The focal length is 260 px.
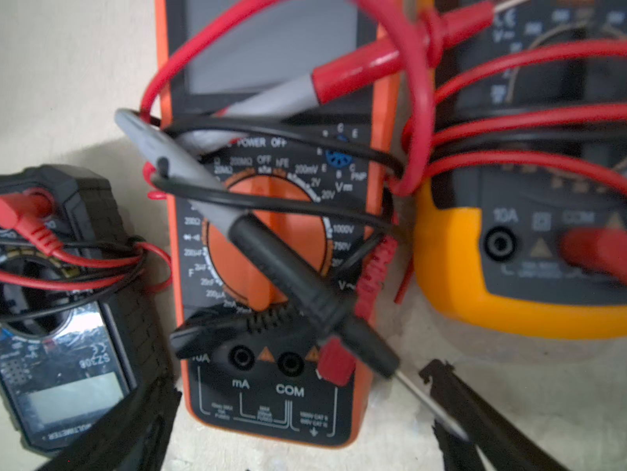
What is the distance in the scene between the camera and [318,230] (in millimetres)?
86

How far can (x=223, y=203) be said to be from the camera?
6.4cm

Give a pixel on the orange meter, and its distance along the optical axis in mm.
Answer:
[260,292], 87 mm

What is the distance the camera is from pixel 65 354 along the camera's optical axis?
110mm

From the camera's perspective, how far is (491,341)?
11.7 centimetres

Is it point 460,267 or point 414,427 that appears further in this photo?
point 414,427

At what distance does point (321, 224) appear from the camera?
85 mm

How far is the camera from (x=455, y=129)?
77 mm

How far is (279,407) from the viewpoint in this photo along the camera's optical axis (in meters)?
0.101

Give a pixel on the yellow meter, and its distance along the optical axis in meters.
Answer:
[531,309], 0.079 meters

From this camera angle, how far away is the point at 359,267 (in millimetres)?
86

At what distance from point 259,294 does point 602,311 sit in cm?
9.7

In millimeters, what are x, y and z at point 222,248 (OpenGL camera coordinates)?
(-32, -4, -92)

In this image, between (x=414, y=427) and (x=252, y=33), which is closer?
(x=252, y=33)

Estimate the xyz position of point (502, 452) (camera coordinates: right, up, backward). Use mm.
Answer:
(45, -48, -66)

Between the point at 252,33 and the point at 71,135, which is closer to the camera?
the point at 252,33

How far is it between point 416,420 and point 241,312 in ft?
0.315

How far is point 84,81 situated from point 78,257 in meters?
0.107

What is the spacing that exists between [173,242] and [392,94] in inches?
3.42
